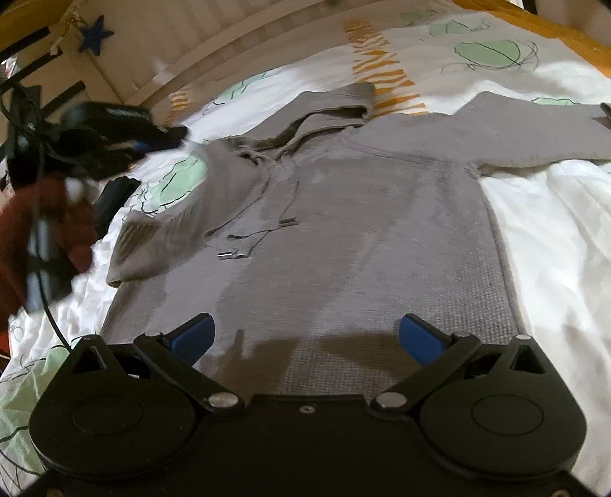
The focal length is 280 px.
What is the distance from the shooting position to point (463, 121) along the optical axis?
0.236 m

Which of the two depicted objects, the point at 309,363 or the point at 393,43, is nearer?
the point at 309,363

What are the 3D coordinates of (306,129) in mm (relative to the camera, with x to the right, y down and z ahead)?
(-5, -155, 338)

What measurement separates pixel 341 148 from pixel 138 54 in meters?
1.419

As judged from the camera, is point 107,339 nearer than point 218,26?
Yes

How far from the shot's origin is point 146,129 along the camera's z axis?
0.164 meters

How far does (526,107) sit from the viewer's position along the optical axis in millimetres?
203

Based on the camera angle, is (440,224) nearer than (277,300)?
Yes

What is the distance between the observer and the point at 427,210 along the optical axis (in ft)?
0.655

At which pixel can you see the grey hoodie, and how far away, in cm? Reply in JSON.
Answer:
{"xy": [344, 229], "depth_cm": 22.9}

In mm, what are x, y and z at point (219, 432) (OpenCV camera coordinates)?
(-18, 36, 46)

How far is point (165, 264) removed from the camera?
31.9 centimetres

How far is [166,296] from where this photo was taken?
0.279 m

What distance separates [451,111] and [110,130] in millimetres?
343

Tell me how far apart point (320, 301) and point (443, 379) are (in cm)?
13.6

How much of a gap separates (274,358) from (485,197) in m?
0.188

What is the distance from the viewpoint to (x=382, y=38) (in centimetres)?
59.3

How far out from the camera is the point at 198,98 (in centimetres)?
103.5

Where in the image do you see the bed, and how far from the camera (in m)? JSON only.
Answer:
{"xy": [554, 249], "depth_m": 0.130}
